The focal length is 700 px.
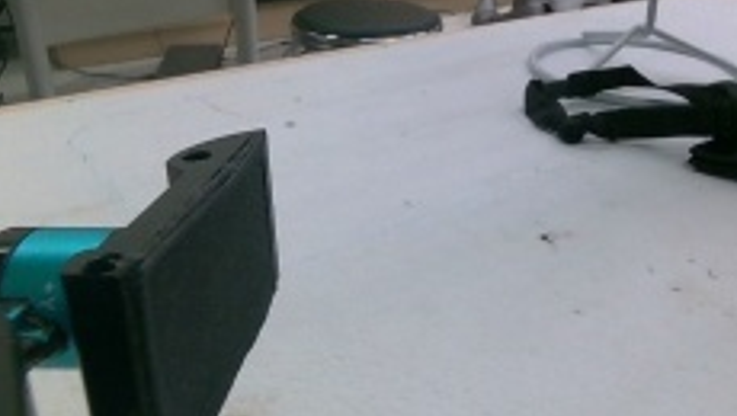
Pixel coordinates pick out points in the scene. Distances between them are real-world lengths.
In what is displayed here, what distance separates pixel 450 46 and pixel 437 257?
26.3 cm

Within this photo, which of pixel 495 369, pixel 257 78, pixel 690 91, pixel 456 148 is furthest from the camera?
pixel 257 78

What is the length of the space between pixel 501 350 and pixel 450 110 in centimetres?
19.1

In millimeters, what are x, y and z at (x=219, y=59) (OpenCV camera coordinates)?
(-491, -504, 2388)

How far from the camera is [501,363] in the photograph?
0.196 meters

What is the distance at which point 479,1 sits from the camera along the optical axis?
3.170 meters

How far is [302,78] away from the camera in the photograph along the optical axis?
1.360 ft

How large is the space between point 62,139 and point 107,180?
0.181 feet

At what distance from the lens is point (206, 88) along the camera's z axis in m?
0.401

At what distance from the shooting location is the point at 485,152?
0.320 meters

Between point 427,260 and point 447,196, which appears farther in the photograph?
point 447,196

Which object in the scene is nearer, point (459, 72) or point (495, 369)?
point (495, 369)

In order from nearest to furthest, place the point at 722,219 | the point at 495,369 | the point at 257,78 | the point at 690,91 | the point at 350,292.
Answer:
1. the point at 495,369
2. the point at 350,292
3. the point at 722,219
4. the point at 690,91
5. the point at 257,78

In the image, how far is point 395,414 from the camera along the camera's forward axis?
0.183 metres

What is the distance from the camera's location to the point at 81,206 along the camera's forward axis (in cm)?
28.4

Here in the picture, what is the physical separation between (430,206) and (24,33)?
1.660 metres

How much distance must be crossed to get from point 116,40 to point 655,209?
2508mm

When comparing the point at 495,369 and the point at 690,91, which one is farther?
the point at 690,91

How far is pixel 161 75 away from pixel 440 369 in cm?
224.7

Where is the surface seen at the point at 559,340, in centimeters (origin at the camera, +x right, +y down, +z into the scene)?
(5.6, 3.9, 20.3)

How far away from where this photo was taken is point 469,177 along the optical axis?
296 millimetres

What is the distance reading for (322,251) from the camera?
0.250 meters

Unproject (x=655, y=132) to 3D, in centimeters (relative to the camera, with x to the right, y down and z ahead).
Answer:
(13.7, -3.6, 31.6)
